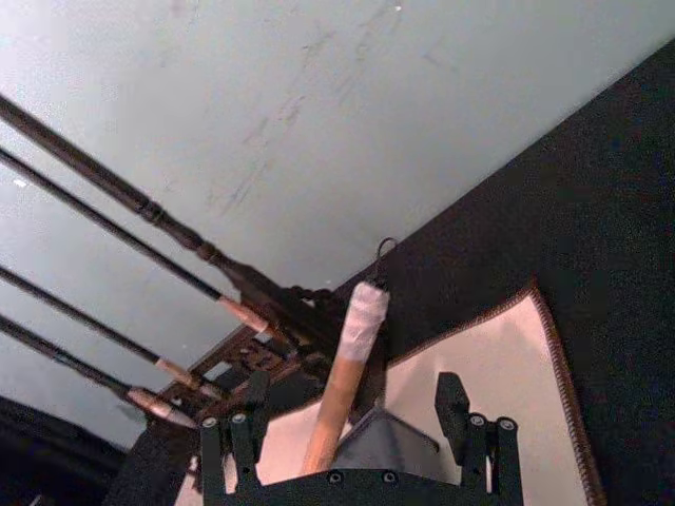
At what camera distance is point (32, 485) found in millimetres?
885

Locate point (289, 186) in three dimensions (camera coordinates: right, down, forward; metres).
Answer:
(-0.046, -0.068, 0.420)

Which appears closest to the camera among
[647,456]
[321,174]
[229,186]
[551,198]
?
[647,456]

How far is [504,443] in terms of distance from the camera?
0.421 ft

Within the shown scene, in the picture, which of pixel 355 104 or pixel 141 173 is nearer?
pixel 355 104

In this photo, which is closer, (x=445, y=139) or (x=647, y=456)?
(x=647, y=456)

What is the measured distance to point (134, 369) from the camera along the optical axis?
730mm

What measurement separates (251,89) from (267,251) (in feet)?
0.62

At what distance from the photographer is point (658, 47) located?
0.29 m

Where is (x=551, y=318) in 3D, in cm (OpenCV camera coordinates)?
(11.7, 3.6, 22.3)

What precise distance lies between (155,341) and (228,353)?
0.38 meters

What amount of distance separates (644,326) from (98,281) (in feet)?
2.01

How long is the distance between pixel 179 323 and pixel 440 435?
0.47m

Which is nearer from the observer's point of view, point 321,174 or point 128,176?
point 321,174

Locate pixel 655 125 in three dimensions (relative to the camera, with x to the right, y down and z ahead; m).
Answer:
(0.193, -0.077, 0.249)

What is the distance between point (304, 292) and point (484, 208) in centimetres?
16.7

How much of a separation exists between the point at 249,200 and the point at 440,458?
0.31 metres

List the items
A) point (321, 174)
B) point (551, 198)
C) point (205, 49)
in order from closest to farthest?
point (551, 198) < point (205, 49) < point (321, 174)

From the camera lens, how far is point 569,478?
6.77 inches

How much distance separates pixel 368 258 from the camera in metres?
0.47

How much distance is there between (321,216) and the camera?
1.444ft

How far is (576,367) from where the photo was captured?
20.1cm

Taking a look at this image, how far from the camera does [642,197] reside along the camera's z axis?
8.94 inches
